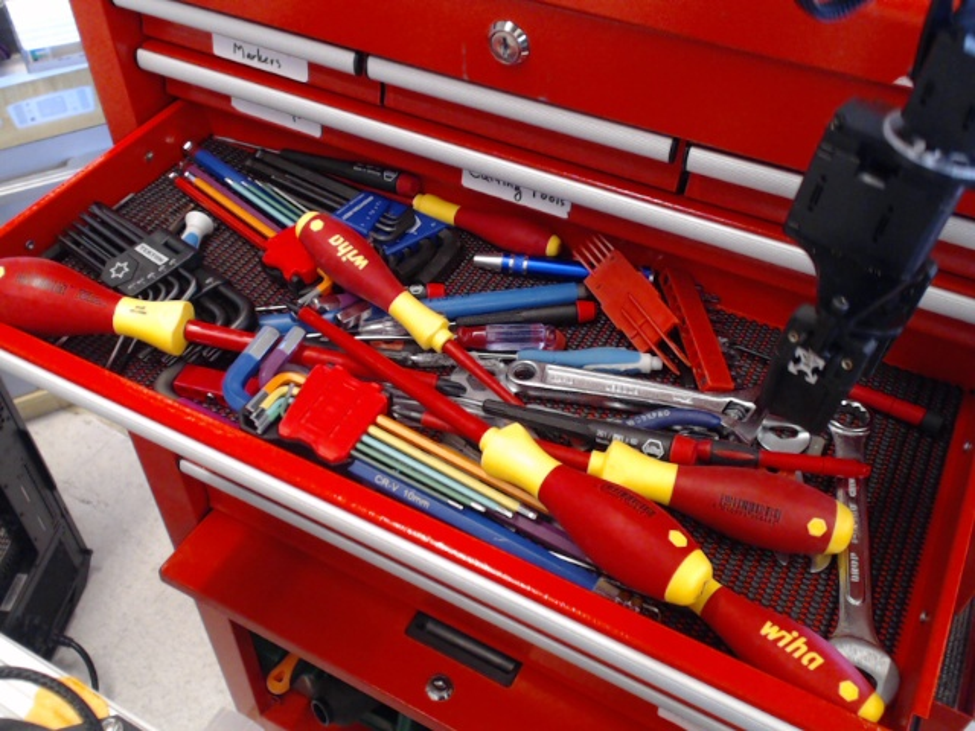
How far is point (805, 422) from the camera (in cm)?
34.7
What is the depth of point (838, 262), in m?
0.319
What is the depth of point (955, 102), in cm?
28.1
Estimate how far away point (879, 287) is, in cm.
31.1
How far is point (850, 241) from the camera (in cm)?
32.0
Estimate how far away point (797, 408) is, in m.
0.346
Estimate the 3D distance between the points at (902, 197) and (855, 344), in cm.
5.0
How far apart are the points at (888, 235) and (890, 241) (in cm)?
0.2
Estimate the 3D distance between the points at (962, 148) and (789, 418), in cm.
11.3
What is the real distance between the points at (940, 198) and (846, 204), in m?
0.030
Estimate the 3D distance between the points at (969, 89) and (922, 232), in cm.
4.7
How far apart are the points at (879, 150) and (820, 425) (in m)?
0.100
